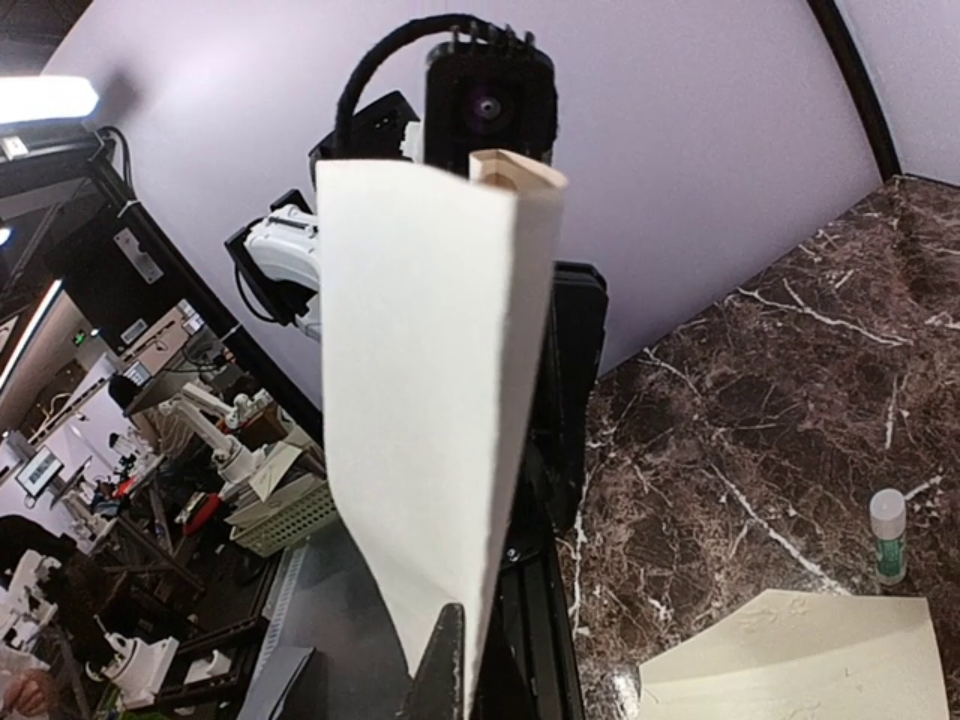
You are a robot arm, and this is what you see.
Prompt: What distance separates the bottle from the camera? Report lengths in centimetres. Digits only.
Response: 22.4

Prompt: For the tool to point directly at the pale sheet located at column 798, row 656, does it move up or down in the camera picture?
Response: down

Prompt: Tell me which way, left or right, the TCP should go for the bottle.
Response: right

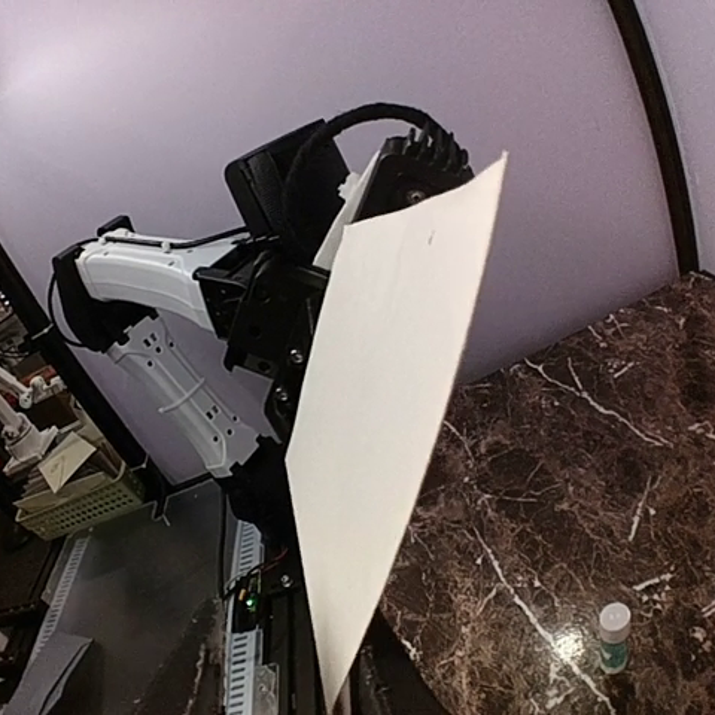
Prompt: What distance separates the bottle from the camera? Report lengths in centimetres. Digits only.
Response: 27.6

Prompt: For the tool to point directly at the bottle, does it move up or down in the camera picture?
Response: down

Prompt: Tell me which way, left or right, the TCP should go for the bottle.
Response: right

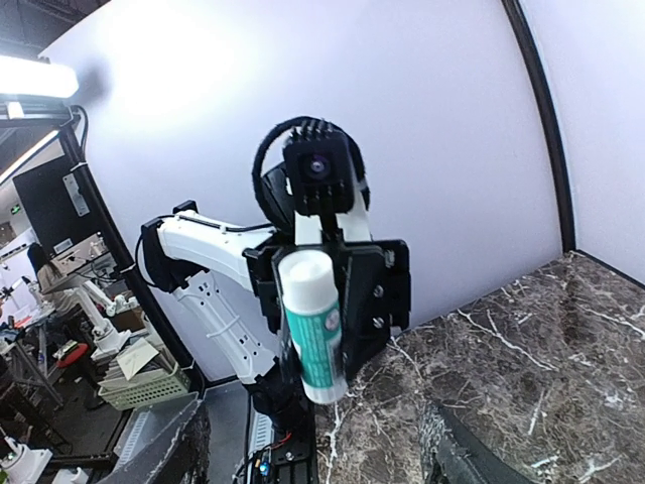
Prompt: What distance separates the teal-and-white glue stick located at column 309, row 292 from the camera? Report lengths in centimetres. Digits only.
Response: 13.2

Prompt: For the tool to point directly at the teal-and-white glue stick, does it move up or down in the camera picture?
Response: up

